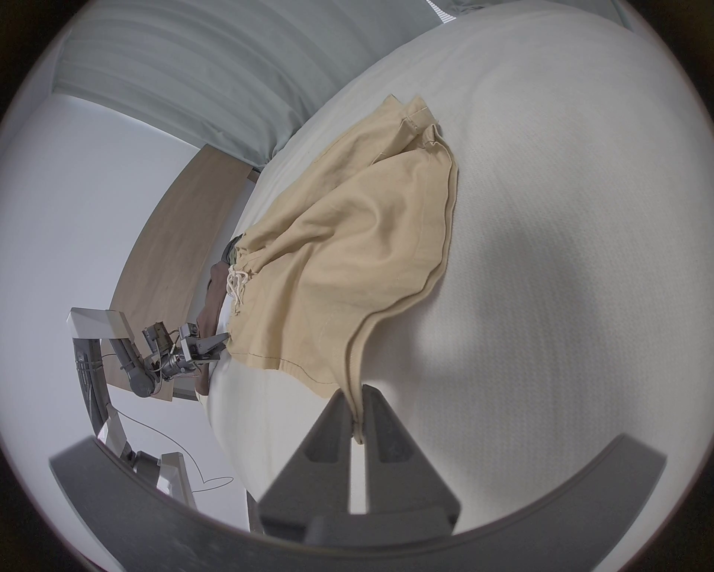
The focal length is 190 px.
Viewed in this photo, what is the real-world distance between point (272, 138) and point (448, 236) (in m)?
1.394

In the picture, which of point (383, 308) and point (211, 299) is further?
point (211, 299)

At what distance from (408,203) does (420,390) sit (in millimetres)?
129

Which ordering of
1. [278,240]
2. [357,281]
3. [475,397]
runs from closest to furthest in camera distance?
[475,397]
[357,281]
[278,240]

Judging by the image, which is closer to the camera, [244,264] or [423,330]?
[423,330]

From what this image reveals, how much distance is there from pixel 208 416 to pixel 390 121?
759mm

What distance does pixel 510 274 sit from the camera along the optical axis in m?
0.084

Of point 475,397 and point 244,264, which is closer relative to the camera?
point 475,397

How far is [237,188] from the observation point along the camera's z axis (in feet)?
3.424

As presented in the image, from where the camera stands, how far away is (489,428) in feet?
0.222

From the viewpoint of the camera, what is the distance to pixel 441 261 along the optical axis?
0.112 metres

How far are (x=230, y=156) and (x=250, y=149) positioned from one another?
159 millimetres

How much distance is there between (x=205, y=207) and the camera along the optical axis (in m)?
0.887

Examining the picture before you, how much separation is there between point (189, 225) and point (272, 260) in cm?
97.1

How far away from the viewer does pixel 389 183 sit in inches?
5.65

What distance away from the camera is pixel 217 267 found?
540mm

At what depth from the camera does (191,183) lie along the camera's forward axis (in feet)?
2.735

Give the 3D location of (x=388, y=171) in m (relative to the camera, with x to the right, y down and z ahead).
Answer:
(0.027, -0.095, 0.143)

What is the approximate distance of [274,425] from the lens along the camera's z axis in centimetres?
18.3

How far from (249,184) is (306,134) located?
2.353 ft

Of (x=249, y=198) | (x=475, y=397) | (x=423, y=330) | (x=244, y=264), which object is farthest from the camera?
(x=249, y=198)

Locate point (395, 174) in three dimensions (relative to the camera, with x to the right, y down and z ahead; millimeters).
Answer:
(32, -91, 142)

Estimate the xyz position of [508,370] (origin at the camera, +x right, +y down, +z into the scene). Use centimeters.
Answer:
(7.3, 4.0, 7.2)
